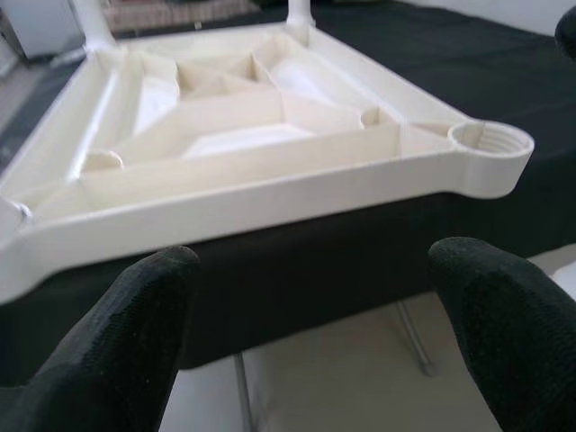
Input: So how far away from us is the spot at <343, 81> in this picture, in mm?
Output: Roughly 413 millimeters from the viewpoint.
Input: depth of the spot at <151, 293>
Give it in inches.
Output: Roughly 2.9 inches.
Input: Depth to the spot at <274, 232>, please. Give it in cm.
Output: It's roughly 25.2 centimeters from the lens.
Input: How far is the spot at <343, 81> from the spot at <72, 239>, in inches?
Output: approx 12.4 inches
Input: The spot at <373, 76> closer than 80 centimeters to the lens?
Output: yes
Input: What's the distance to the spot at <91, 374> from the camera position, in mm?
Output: About 57 millimeters from the camera.
